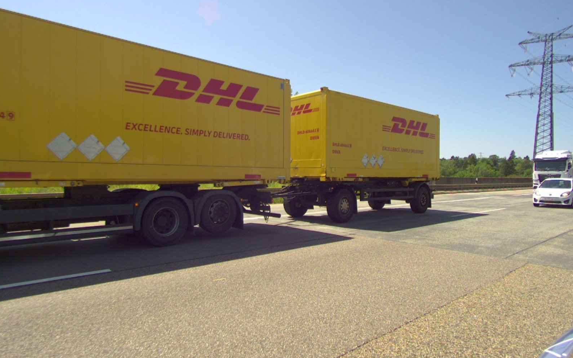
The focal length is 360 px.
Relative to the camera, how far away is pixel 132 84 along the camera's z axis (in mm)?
6785

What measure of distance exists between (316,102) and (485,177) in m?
37.7

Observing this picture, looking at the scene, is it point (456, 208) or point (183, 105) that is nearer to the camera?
point (183, 105)

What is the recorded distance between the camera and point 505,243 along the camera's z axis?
8.13 metres

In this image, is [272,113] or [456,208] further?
[456,208]

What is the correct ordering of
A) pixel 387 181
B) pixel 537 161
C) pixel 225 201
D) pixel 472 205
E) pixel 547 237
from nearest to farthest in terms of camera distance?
pixel 225 201
pixel 547 237
pixel 387 181
pixel 472 205
pixel 537 161

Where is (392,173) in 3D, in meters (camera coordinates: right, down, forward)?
(3.84, -0.20, 13.18)

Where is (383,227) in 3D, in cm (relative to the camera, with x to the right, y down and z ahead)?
(276, 134, 1034)

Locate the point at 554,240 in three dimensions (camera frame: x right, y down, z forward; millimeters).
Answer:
(6241, 1376, 8677)

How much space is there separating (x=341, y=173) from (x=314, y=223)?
1727mm

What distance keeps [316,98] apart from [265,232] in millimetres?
4428

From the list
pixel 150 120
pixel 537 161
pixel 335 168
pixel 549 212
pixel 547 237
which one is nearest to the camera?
pixel 150 120

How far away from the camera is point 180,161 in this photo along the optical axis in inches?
295

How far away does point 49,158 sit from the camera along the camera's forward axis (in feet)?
19.5

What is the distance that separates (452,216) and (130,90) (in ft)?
37.5

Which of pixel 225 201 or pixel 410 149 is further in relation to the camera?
pixel 410 149

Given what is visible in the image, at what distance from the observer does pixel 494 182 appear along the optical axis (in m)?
40.4

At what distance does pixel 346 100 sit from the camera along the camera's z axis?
11.3 m

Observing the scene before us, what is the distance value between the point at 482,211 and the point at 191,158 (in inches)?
510

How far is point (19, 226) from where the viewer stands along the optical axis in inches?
275

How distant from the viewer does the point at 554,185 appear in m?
20.4

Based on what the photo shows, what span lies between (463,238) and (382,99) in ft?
19.3

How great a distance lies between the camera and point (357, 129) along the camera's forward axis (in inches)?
460
